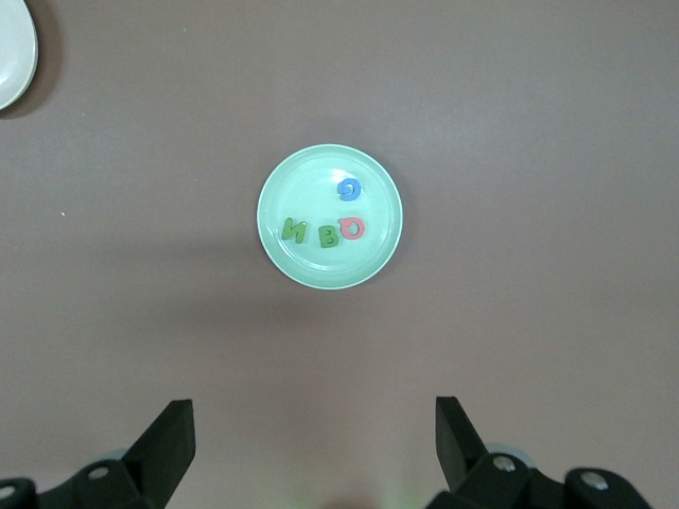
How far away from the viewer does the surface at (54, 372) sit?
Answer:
63.6 centimeters
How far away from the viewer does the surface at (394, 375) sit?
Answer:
62.3 centimeters
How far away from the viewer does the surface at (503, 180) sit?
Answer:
56.6 centimeters
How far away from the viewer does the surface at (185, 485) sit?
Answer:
66.6 centimeters
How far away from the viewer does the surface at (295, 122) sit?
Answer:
55.9 centimeters
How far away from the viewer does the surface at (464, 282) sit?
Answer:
59.4 centimeters
